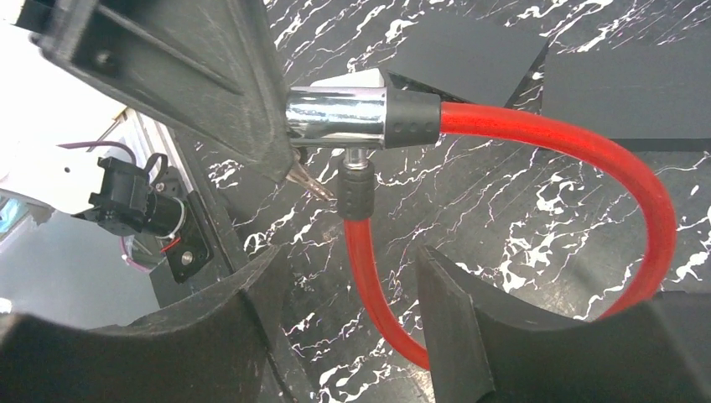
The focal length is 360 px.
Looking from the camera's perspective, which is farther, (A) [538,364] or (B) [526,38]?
(B) [526,38]

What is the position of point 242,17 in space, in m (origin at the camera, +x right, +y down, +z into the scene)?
(-0.039, -0.064, 0.123)

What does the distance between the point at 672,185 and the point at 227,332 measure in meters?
0.400

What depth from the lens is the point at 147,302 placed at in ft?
1.761

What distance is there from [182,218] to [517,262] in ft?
1.507

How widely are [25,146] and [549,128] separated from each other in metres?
0.472

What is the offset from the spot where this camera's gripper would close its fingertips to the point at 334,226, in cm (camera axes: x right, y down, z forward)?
(-1.9, 0.8, 30.1)

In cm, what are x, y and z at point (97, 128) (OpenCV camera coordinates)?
(-51.6, -15.2, 71.8)

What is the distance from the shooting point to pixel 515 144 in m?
0.392

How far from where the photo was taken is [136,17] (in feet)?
0.401

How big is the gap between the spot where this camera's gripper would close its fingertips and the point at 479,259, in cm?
26.2

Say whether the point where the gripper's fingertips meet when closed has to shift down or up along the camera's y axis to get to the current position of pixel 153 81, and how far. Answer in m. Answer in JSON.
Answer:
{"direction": "up", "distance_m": 0.062}

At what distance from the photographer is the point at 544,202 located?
1.188 feet

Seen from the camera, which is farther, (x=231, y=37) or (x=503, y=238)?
(x=503, y=238)

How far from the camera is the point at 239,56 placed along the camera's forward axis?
129 mm

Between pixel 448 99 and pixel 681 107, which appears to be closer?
pixel 681 107

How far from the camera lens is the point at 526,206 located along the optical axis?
0.368 meters

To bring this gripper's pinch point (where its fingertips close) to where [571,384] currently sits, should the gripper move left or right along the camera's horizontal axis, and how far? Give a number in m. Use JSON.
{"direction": "right", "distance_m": 0.037}

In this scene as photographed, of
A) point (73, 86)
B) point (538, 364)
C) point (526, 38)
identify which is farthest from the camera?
point (73, 86)

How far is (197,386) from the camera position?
2.56 inches

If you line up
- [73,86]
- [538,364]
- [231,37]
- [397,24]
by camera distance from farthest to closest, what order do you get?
1. [73,86]
2. [397,24]
3. [231,37]
4. [538,364]

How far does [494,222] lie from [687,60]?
0.224 metres

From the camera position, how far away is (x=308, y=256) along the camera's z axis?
0.452 meters

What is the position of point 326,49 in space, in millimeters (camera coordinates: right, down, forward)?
(-45, -235, 550)

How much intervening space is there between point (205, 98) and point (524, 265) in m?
0.325

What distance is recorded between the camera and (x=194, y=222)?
0.542m

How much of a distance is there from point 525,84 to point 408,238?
214 millimetres
